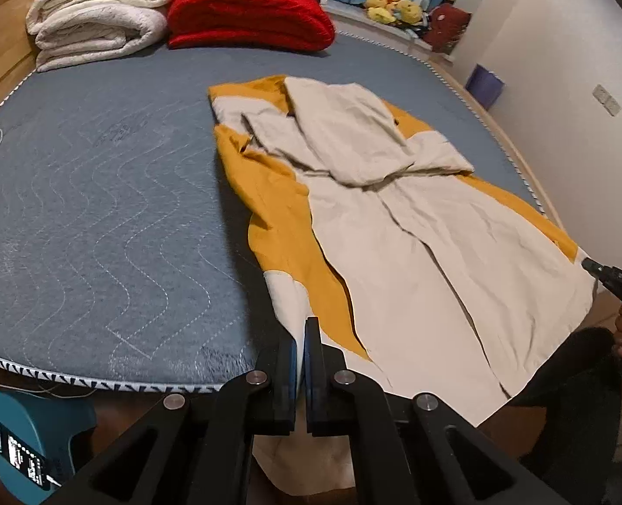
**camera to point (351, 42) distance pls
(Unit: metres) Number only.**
1.019

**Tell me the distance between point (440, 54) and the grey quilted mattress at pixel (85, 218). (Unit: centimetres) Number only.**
189.2

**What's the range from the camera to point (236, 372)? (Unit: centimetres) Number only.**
26.5

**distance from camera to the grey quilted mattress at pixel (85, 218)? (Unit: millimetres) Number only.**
288

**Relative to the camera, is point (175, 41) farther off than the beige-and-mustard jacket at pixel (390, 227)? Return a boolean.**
True

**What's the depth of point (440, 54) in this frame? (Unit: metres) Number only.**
1.196

